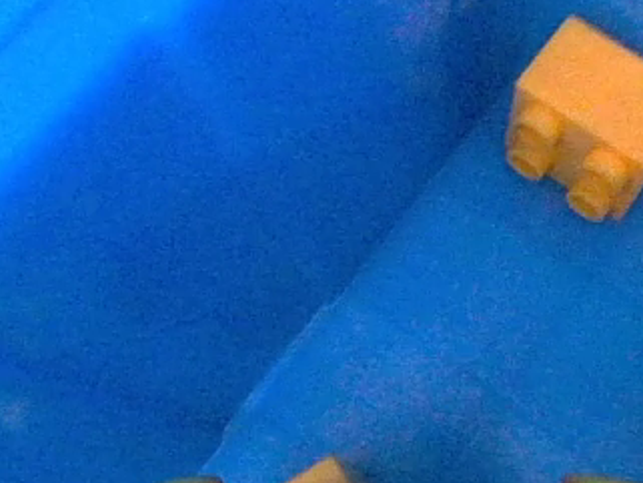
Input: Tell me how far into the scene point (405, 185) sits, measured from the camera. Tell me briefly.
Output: Maybe 0.168 m.
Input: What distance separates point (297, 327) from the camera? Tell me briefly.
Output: It's about 0.169 m away.
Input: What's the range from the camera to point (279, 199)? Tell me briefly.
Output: Its depth is about 0.122 m.
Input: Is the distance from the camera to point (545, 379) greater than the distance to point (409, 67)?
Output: yes
